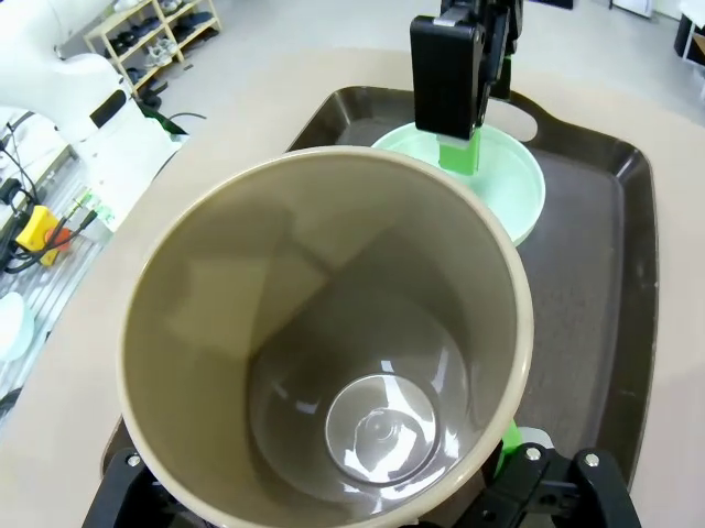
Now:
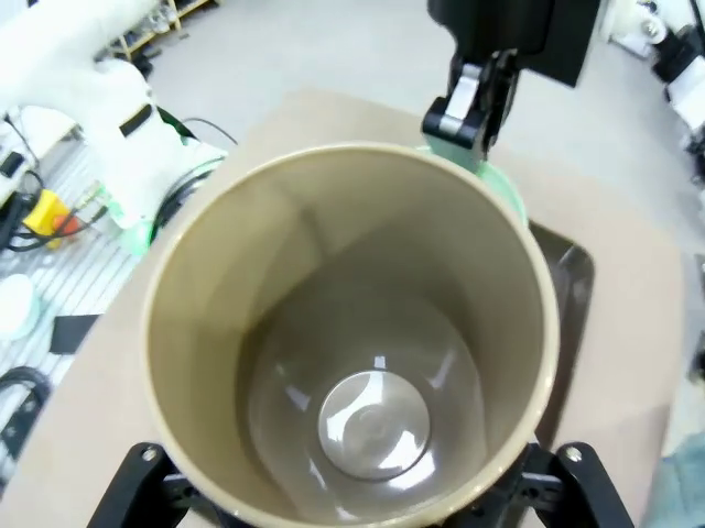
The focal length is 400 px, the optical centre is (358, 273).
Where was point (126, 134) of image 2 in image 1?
[99, 125]
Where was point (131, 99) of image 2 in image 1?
[102, 89]
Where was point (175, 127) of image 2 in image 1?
[162, 123]
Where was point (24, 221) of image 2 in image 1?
[16, 239]
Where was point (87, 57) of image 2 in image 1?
[46, 46]
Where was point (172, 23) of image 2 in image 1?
[174, 55]
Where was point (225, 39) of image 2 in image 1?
[228, 62]
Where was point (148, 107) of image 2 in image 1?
[121, 93]
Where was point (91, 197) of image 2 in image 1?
[79, 204]
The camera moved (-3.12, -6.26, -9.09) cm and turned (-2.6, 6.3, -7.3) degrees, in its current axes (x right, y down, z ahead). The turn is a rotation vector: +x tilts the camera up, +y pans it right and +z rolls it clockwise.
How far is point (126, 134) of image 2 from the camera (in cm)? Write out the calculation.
Match in image 1: (99, 125)
Lens distortion: too large to triangulate
Estimated depth: about 44.9 cm
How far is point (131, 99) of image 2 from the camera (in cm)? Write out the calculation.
Match in image 1: (102, 89)
Lens distortion: too large to triangulate
Estimated depth: about 42.6 cm
